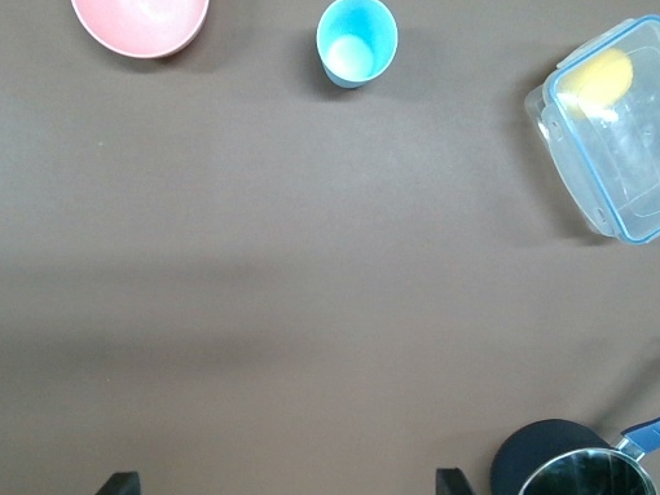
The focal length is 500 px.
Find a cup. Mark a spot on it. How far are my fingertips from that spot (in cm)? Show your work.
Where the fingertips would meet: at (291, 476), depth ≈ 16.4 cm
Cup: at (356, 36), depth ≈ 53.1 cm
Ahead = object depth - fingertip depth = 53.1 - 16.4 = 36.7 cm
Right of the fingertips ≈ 4.5 cm
Down from the fingertips ≈ -33.4 cm
Straight-line distance = √(ahead² + right² + down²) = √(36.7² + 4.5² + (-33.4)²) = 49.8 cm
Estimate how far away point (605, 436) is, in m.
0.64
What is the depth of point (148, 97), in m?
0.55
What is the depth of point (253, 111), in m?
0.55
